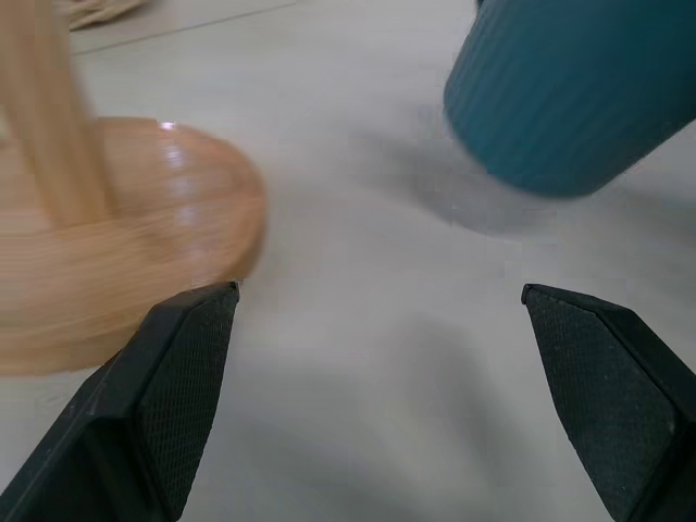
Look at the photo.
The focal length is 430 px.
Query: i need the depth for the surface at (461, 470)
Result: The depth is 0.113m.
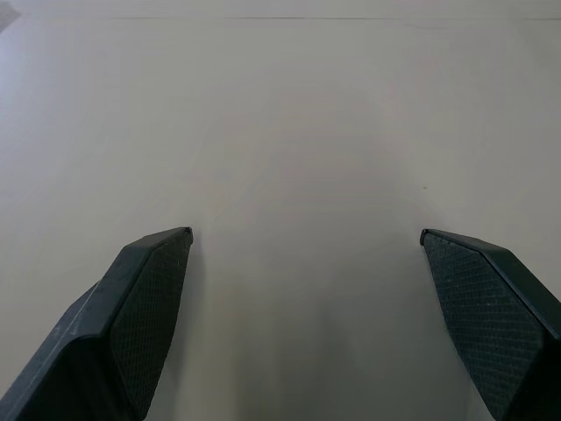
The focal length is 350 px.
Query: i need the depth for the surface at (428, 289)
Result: The depth is 0.099m.
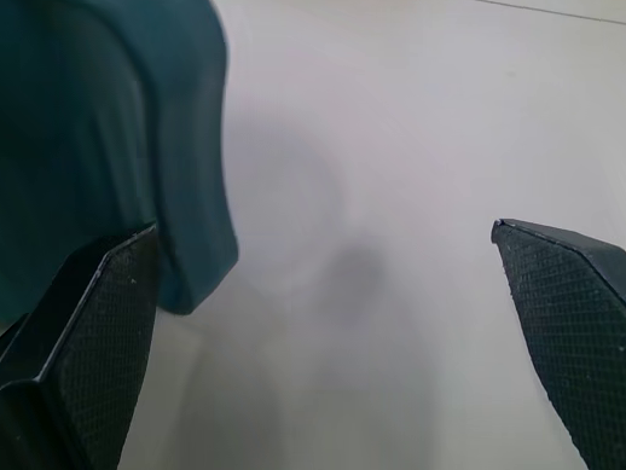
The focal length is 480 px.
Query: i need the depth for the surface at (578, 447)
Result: The depth is 0.075m.
